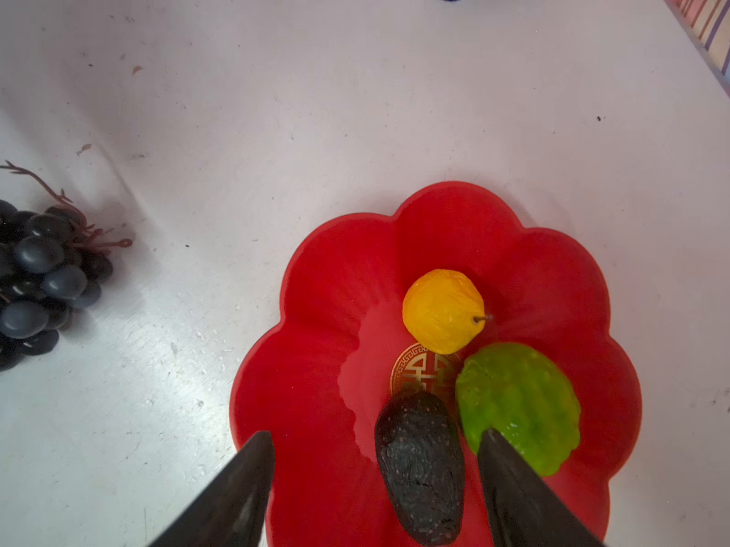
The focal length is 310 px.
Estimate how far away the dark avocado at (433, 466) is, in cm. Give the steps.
Physical size: about 4.9 cm
Edges: (383, 478), (463, 460)
Size in the image = sqrt((463 - 383)^2 + (478 - 460)^2) = 82 px
Distance from the camera = focal length * physical size / size in the image = 310 * 4.9 / 82 = 18.5 cm
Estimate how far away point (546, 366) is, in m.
0.187
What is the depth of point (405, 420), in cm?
18.4
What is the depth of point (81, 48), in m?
0.216
